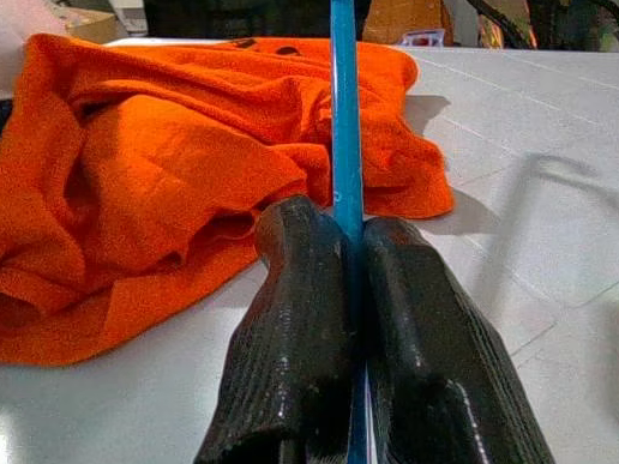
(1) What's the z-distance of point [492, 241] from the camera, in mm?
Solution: It's 270 millimetres away.
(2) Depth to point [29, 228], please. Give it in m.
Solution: Roughly 0.197 metres from the viewpoint.
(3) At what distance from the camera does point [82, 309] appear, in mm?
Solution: It's 208 millimetres away.
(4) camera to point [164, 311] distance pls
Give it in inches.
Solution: Approximately 8.2 inches.
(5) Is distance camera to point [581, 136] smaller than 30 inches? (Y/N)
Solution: Y
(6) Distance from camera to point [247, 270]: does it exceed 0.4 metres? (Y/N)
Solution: N
